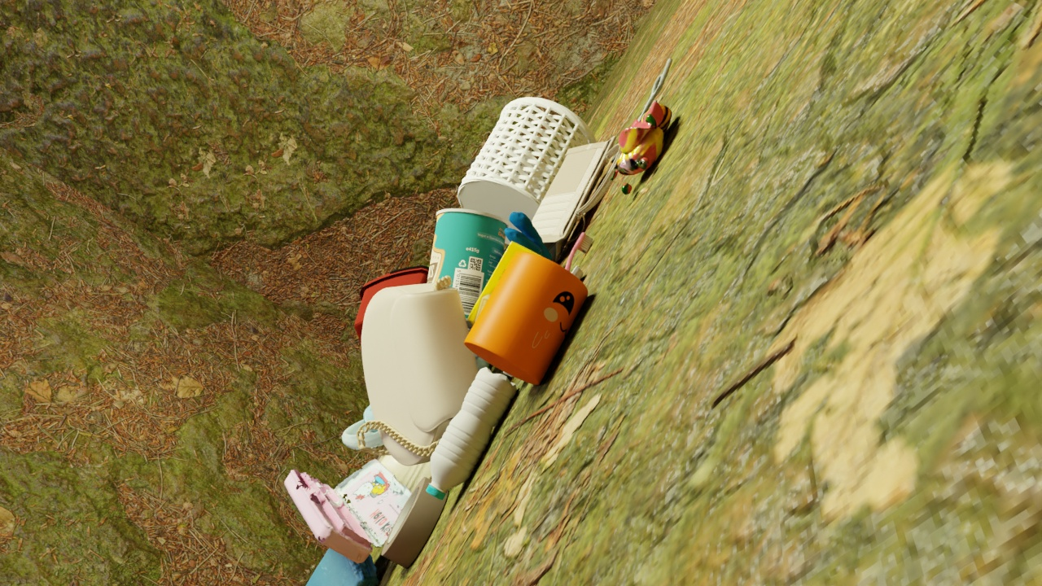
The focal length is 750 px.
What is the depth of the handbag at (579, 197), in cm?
99.1
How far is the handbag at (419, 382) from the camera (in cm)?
89.2
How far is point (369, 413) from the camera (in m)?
1.074
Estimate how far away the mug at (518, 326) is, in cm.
69.3
